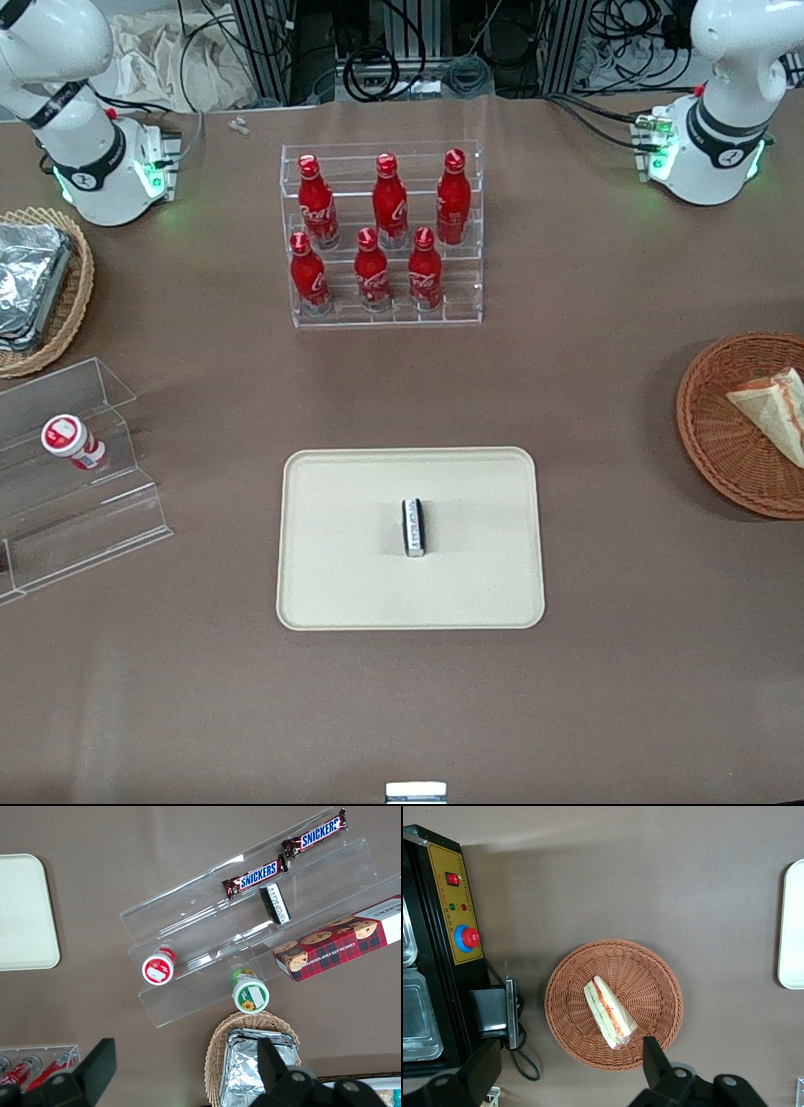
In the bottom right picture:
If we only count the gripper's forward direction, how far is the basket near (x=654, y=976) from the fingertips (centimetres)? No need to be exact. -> approximately 37 cm
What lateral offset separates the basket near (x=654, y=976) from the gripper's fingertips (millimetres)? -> right: 122 mm
